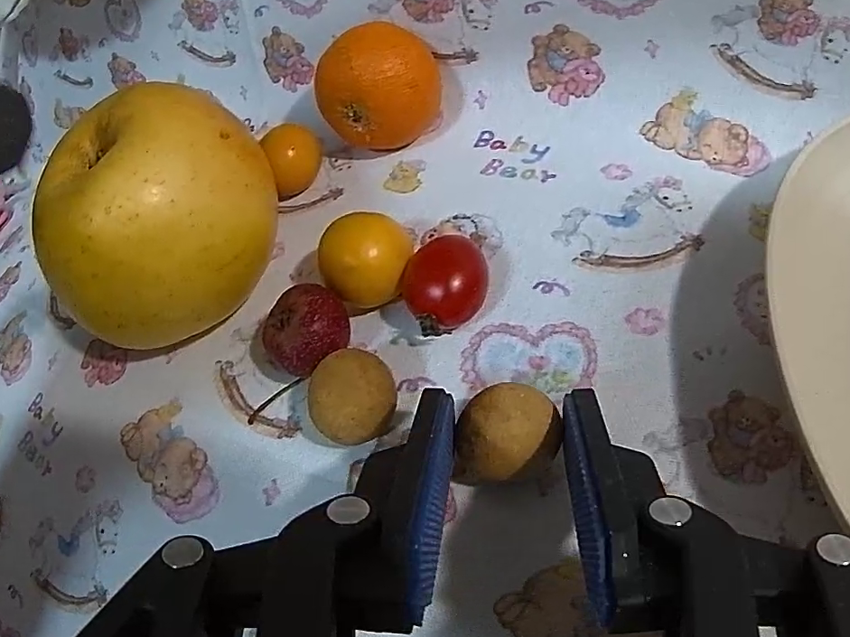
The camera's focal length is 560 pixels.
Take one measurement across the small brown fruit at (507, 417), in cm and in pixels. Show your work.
Real size ≈ 2.2 cm
Opposite edges: (507, 382), (507, 482)
Size in the image = 482 - 382 = 100 px
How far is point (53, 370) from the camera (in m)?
0.167
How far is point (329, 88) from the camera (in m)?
0.195
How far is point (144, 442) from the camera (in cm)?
14.4
